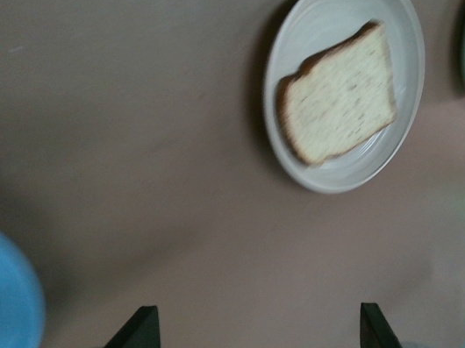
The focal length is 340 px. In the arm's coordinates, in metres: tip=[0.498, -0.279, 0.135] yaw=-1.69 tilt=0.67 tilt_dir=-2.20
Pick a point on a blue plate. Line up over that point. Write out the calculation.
Blue plate: pixel (22, 302)
Where the gripper would land: (169, 206)
Offset right in the picture ≈ -0.105 m
Offset up in the picture ≈ -0.030 m
Picture right, in the arm's axes = (cos(yaw), sin(yaw)) = (cos(-1.69), sin(-1.69)) = (-0.119, -0.993)
Picture up, in the arm's axes = (-sin(yaw), cos(yaw)) = (0.993, -0.119)
Move = offset right * picture right + offset up * picture up = -0.105 * (-0.119, -0.993) + (-0.030) * (0.993, -0.119) = (-0.017, 0.108) m
Goal = tip + move = (0.498, -0.279) + (-0.017, 0.108) = (0.481, -0.171) m
Distance to move = sqrt((-0.017)^2 + 0.108^2) = 0.109 m
Lined up to begin with (within 0.02 m)? 0.109 >= 0.02, so no
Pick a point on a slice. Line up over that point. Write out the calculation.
Slice: pixel (336, 101)
Where the gripper would land: (169, 206)
Offset right in the picture ≈ 0.162 m
Offset up in the picture ≈ 0.068 m
Picture right, in the arm's axes = (cos(yaw), sin(yaw)) = (cos(-1.69), sin(-1.69)) = (-0.119, -0.993)
Picture up, in the arm's axes = (-sin(yaw), cos(yaw)) = (0.993, -0.119)
Move = offset right * picture right + offset up * picture up = 0.162 * (-0.119, -0.993) + 0.068 * (0.993, -0.119) = (0.048, -0.169) m
Goal = tip + move = (0.498, -0.279) + (0.048, -0.169) = (0.546, -0.448) m
Distance to move = sqrt(0.048^2 + (-0.169)^2) = 0.176 m
Lined up to begin with (within 0.02 m)? 0.176 >= 0.02, so no
